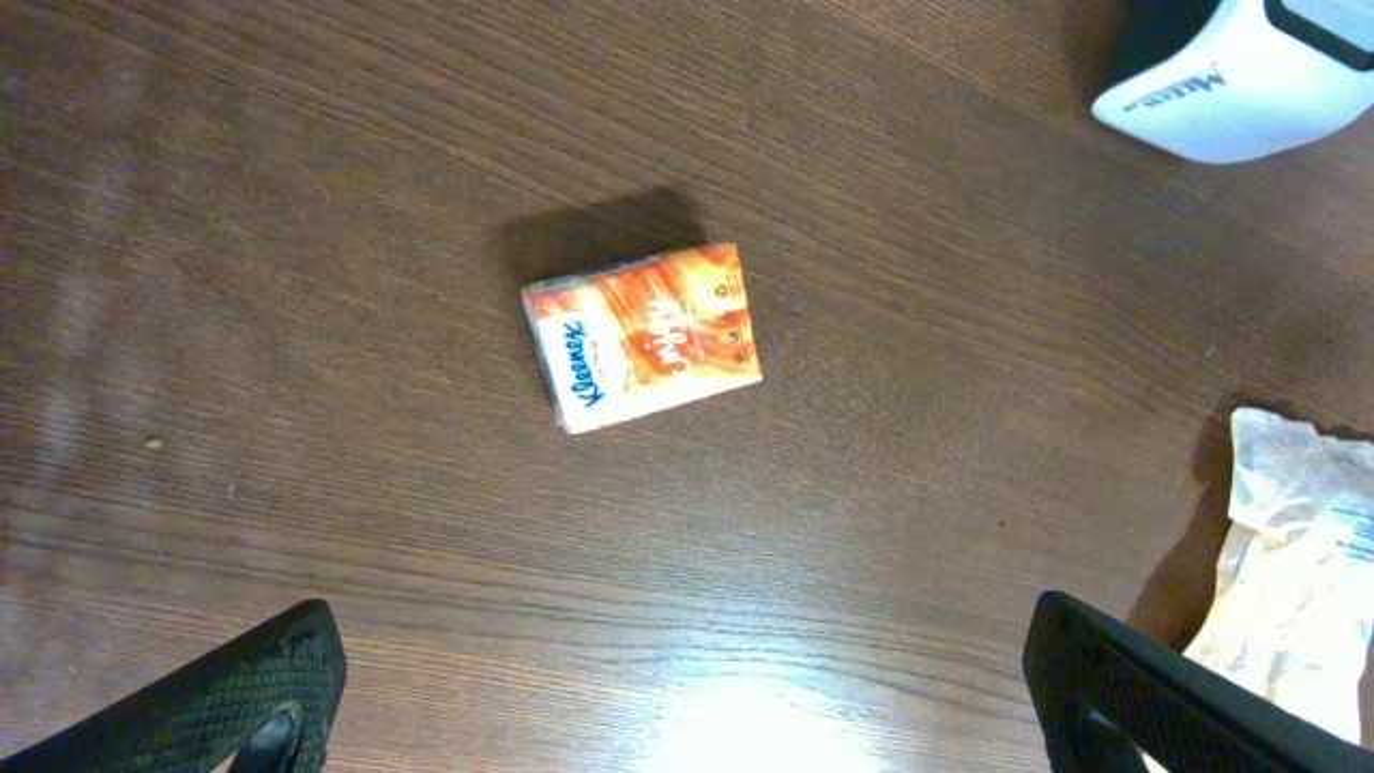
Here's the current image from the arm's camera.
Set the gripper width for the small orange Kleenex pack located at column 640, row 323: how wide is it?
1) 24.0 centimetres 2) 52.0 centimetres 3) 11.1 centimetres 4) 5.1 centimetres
4)
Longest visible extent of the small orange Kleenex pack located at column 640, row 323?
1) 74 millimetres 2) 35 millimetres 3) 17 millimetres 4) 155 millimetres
1)
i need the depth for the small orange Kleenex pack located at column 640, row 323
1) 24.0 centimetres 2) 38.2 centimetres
1)
